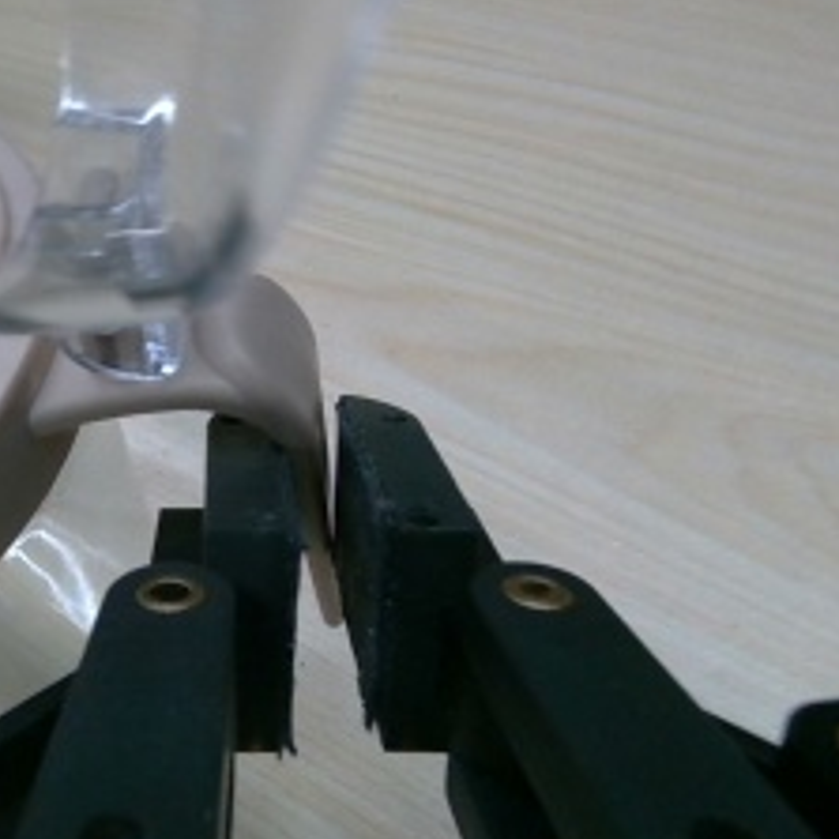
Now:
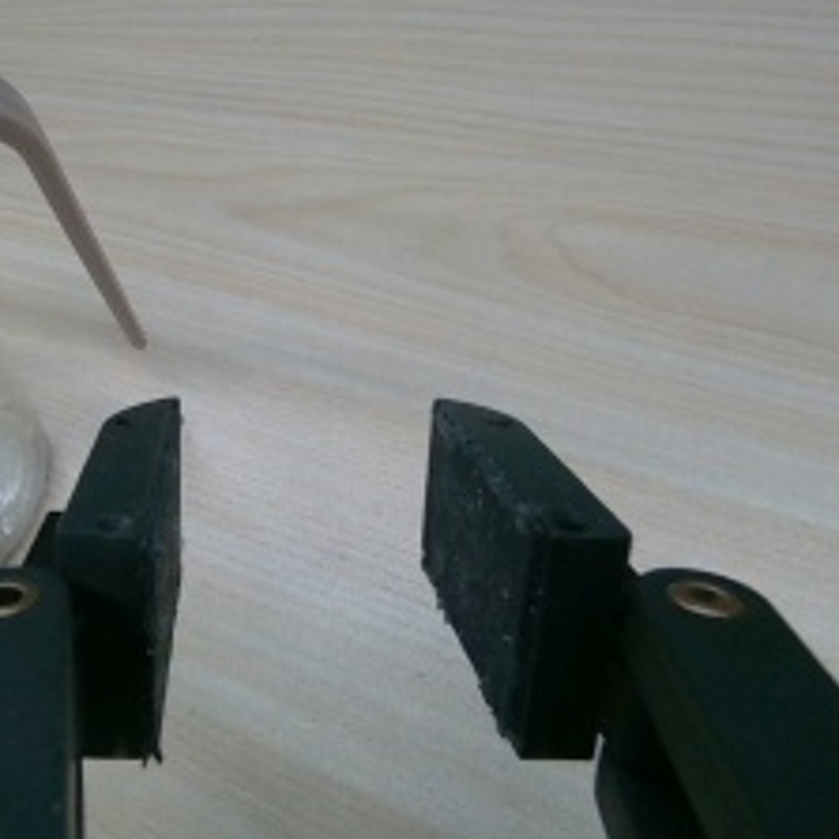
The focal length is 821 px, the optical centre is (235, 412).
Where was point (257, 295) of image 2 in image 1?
hidden
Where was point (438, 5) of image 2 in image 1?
[622, 86]
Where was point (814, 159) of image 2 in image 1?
out of view
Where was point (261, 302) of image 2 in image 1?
hidden
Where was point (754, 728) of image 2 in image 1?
on the gripper
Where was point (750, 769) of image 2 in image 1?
on the gripper
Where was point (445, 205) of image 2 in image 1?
[652, 382]
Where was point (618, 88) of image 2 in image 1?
out of view
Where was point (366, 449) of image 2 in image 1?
hidden
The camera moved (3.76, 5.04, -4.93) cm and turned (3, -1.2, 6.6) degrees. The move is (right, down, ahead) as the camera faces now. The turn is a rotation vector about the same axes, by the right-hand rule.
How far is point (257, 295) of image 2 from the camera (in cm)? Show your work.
In image 1: hidden, so can't triangulate
Depth by eye ≈ 22.3 cm
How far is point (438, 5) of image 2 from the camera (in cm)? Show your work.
In image 1: (622, 86)
Lens distortion: small
Without the rotation = (622, 86) rotated by (-3, 1.2, -6.6) degrees = (598, 89)
Disparity in x = 598 - 438 = 160 px
Pixels from centre = 598 - 235 = 363 px
Depth = (focal length · move right - pixels from centre · move ahead) / disparity = (821 · 3.76 - 363 · (-4.93)) / 160 = (3086.96 - (-1789.59)) / 160 = 4876.55 / 160 = 30.5 cm
